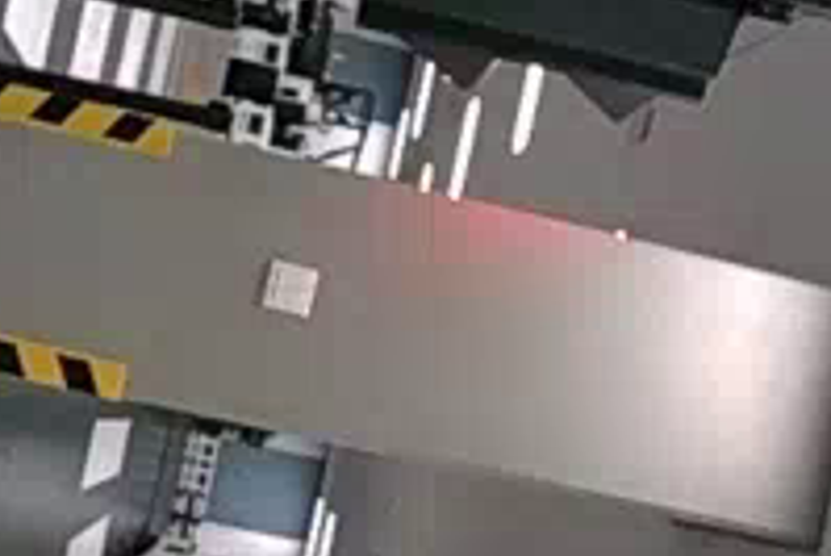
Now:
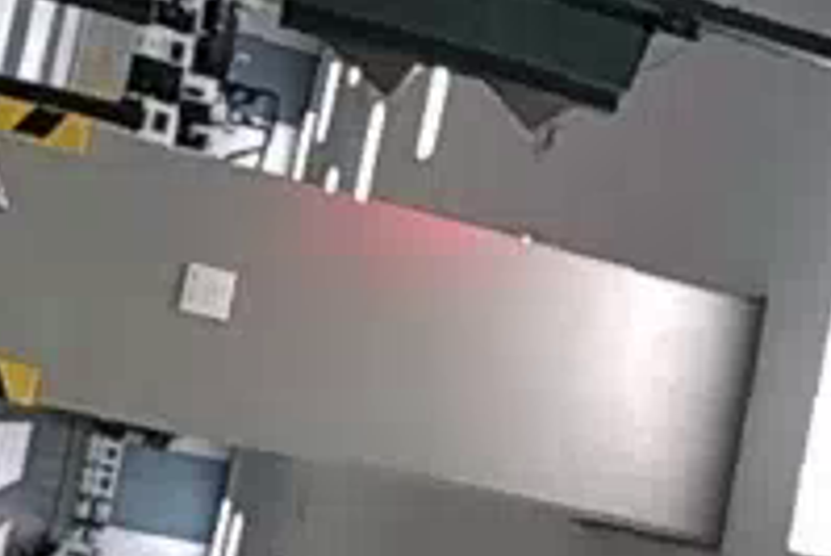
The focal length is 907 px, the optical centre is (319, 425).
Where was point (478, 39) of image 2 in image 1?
[552, 30]
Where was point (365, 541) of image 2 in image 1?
[456, 540]
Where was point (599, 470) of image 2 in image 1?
[689, 469]
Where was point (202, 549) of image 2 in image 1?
[297, 545]
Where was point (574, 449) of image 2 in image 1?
[662, 447]
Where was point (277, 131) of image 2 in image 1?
[373, 130]
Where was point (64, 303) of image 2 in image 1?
[151, 302]
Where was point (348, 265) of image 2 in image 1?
[429, 262]
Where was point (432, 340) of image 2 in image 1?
[514, 336]
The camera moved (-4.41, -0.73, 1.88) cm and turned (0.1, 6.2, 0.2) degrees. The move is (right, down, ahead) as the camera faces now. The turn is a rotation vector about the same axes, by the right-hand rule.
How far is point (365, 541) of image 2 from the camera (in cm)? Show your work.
In image 1: (456, 540)
Lens distortion: small
Without the rotation = (456, 540) rotated by (-0.1, -6.2, -0.2) degrees = (357, 540)
Parallax in x = 357 - 365 = -8 px, too small to triangulate
Estimated depth ≈ 587.1 cm
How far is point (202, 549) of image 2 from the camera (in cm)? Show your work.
In image 1: (297, 545)
Lens distortion: small
Without the rotation = (297, 545) rotated by (-0.1, -6.2, -0.2) degrees = (199, 548)
Parallax in x = 199 - 202 = -3 px, too small to triangulate
Estimated depth ≈ 811.4 cm
